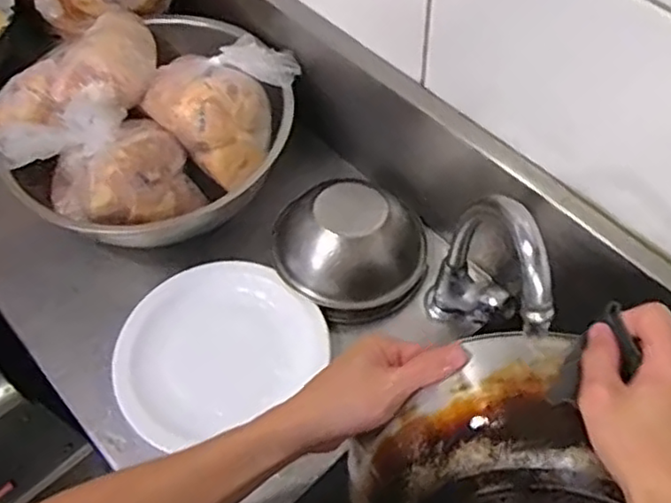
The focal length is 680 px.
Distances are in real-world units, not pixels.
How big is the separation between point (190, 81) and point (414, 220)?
0.267 meters

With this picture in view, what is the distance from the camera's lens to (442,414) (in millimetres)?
440

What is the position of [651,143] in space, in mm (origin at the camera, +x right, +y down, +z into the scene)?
(214, -73, 458)

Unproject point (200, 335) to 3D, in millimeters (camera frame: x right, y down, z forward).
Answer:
(-127, 79, 639)

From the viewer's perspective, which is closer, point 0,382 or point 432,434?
point 432,434

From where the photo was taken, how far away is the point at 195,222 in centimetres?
63.8

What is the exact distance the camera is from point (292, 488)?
567mm

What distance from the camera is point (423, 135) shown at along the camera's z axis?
70.1 cm

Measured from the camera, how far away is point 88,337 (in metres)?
0.650

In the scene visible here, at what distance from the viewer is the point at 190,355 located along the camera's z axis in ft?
2.088

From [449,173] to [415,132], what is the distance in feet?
0.180

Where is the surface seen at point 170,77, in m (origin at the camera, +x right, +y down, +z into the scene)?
(-0.168, -0.177, 0.688)

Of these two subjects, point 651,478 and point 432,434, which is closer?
point 651,478

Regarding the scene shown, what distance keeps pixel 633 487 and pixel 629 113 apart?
24.2 cm

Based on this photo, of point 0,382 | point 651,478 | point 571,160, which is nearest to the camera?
point 651,478

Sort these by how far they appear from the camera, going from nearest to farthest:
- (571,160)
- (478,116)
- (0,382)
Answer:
(571,160) → (478,116) → (0,382)

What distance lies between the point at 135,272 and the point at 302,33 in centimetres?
34.2

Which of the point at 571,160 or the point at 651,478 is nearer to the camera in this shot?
the point at 651,478

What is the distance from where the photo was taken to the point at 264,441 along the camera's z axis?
45.7 centimetres

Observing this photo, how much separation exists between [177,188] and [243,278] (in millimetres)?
107

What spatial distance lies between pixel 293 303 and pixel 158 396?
5.94 inches

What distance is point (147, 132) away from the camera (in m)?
0.652

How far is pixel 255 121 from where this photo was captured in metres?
0.685
